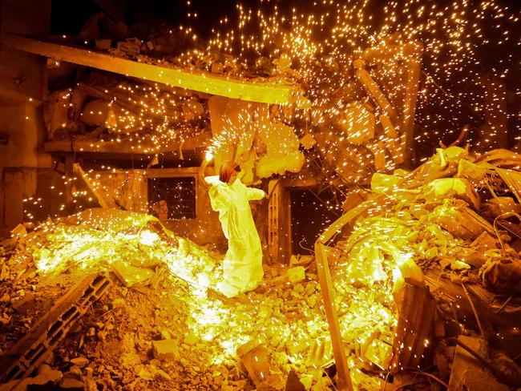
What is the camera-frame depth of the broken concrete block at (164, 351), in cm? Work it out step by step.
Opposite edges: (152, 349), (178, 349)
Actual span parallel to the image plane ≈ 35.2 cm
Span in pixels = 178 - 152 = 26 px
Focal length ≈ 290 px
Distance from the camera = focal length · actual span / span in pixels = 290 · 35.2 / 26 = 392.6 cm
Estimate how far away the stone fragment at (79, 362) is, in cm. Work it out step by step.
Opposite edges: (70, 361), (89, 361)
Actual span parallel to the image plane ≈ 22.6 cm
Span in pixels = 89 - 70 = 19 px
Distance from the camera = focal length · actual span / span in pixels = 290 · 22.6 / 19 = 344.9 cm
